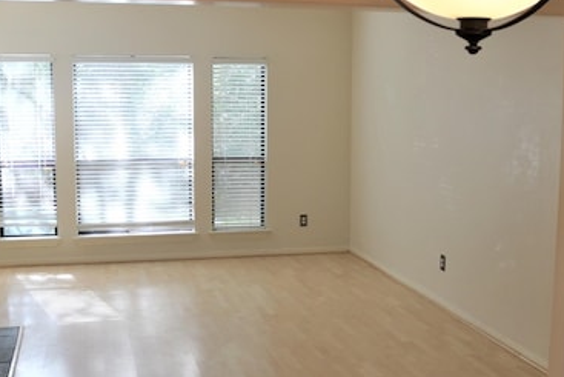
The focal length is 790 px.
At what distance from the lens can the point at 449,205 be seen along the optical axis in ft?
19.5

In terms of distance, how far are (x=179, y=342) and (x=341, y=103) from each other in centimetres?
369

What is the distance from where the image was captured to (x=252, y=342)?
522 centimetres

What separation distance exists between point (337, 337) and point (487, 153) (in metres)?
1.62

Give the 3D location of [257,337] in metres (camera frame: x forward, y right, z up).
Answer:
(5.33, -0.17, -1.01)

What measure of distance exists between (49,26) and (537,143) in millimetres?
4701

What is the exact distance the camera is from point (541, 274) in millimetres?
4740

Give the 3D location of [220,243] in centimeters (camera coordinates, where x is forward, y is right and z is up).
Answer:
(800, -62, -56)

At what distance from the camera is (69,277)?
7.16m

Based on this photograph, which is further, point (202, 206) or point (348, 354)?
point (202, 206)

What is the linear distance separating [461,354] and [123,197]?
159 inches

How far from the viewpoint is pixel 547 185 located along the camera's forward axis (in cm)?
468

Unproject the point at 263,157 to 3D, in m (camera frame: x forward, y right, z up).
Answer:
(8.04, -0.19, 0.31)

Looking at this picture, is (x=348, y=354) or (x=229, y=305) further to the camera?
(x=229, y=305)

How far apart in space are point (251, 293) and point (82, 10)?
3.14m

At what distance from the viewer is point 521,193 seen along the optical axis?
16.3ft

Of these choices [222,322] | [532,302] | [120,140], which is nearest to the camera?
[532,302]

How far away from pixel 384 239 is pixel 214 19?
2688 millimetres

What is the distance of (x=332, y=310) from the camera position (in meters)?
6.01

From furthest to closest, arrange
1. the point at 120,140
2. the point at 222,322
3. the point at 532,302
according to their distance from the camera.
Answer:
1. the point at 120,140
2. the point at 222,322
3. the point at 532,302

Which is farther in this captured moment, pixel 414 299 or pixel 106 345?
pixel 414 299

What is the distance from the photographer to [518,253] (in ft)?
16.4

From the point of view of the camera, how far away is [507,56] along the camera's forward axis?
5094mm
